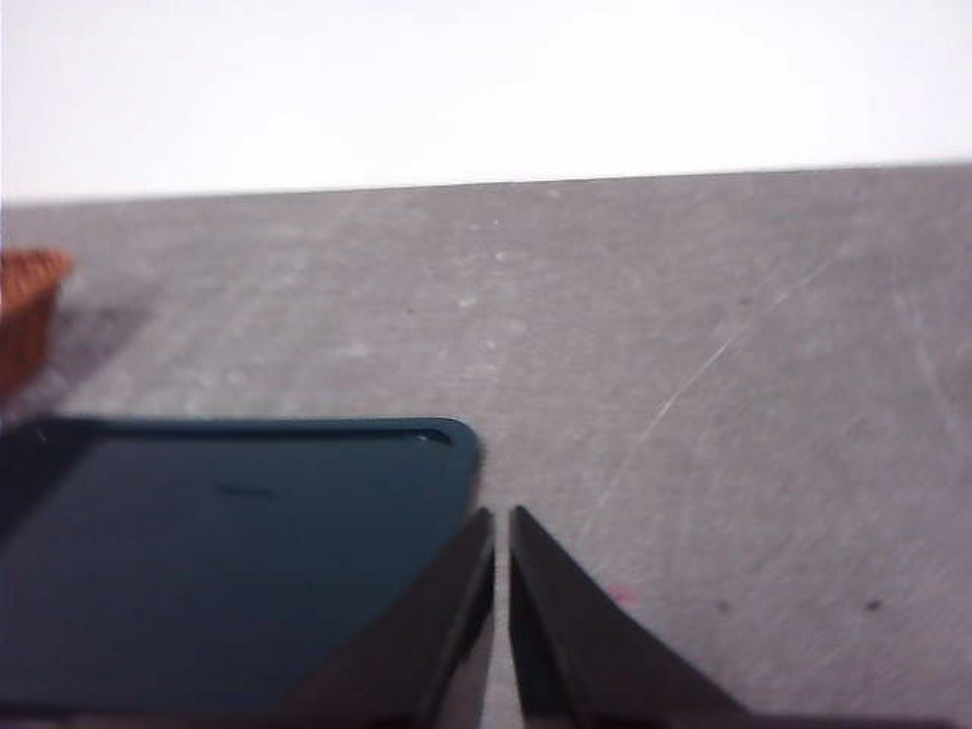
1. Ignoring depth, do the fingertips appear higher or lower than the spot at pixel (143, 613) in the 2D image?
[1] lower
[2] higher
2
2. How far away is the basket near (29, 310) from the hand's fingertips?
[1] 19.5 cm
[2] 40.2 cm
2
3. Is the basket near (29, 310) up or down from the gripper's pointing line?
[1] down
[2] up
1
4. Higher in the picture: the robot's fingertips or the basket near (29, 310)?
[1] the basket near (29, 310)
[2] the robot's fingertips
1
